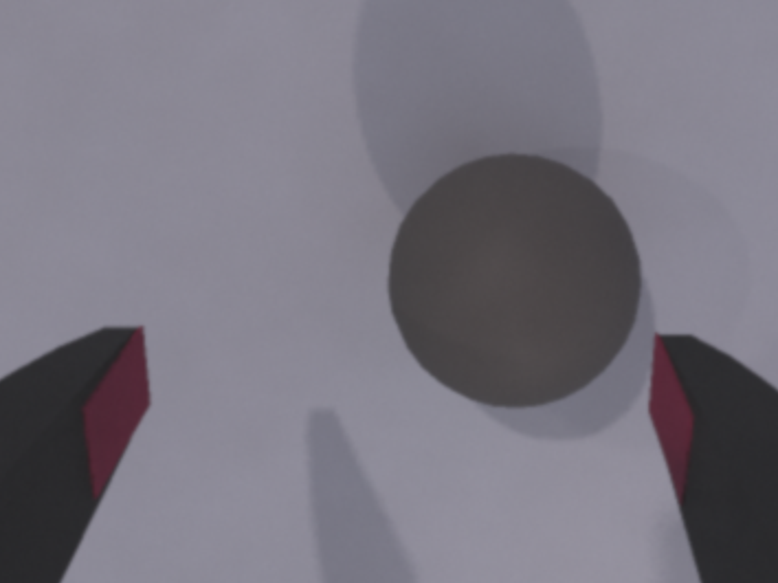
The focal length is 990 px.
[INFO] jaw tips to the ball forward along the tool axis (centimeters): 2.1
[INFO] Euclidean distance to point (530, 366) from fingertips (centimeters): 3.4
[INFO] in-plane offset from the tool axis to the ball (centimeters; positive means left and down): [-2.2, -0.8]
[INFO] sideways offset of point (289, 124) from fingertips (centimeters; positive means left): +3.1
